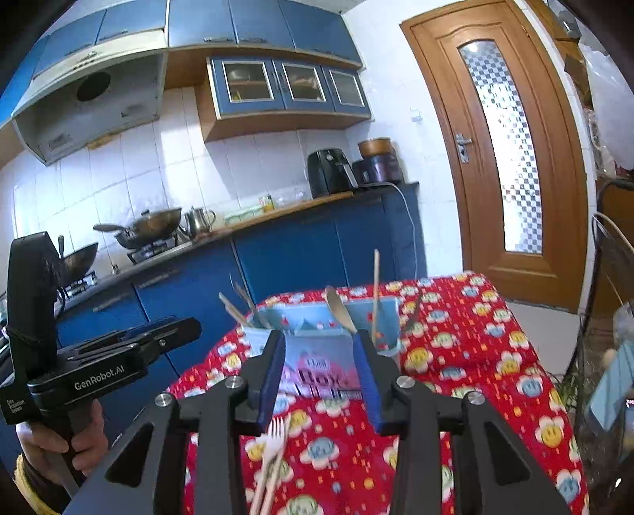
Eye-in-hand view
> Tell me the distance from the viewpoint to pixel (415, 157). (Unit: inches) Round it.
54 inches
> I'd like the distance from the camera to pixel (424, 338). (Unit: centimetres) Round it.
34 centimetres
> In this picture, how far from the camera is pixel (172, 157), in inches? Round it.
40 inches
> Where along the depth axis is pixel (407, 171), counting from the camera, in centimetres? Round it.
146 centimetres
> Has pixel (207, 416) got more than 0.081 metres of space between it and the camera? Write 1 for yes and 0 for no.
0
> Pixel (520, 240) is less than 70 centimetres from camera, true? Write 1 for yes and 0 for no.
0
